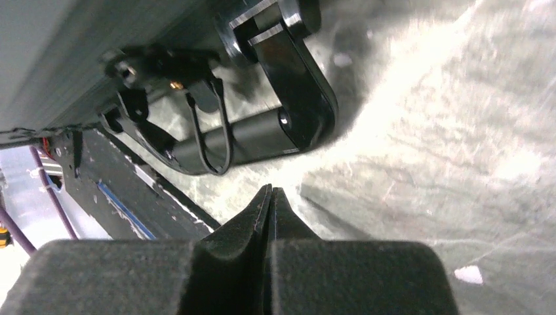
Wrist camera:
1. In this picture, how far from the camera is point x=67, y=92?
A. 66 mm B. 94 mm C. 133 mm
C.
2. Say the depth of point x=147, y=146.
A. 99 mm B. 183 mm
B.
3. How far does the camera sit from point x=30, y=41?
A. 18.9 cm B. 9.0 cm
B.
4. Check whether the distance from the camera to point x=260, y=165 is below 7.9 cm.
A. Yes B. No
B.
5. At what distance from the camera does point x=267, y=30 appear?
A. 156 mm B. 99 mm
B.
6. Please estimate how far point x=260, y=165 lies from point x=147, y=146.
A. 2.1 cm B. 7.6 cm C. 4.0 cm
B.
